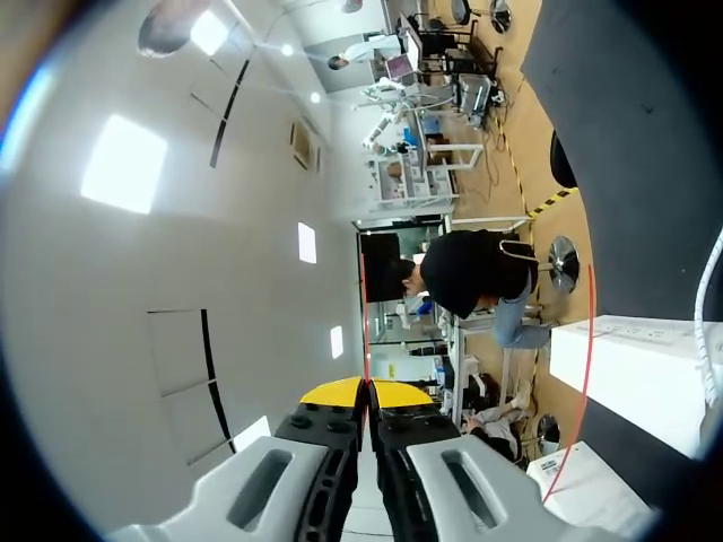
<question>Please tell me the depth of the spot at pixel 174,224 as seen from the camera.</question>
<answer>1.30 metres</answer>
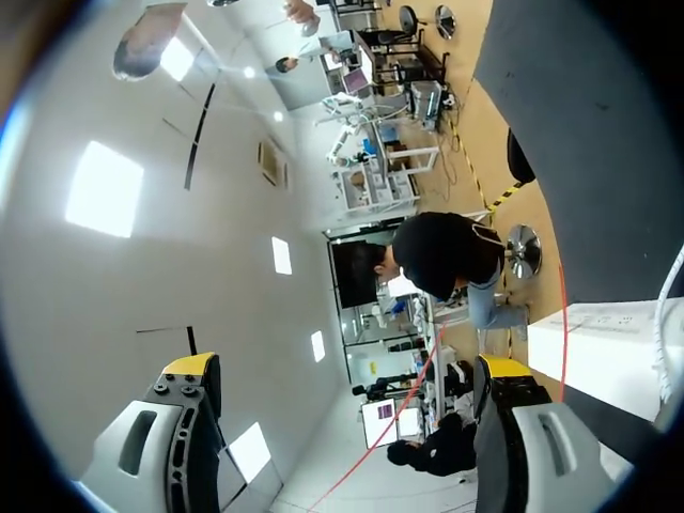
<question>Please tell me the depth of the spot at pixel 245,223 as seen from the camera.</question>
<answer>2.71 metres</answer>
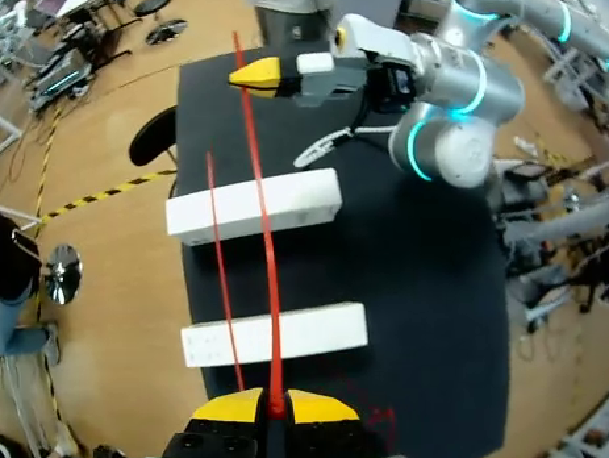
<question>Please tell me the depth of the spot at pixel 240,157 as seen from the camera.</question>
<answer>0.57 metres</answer>
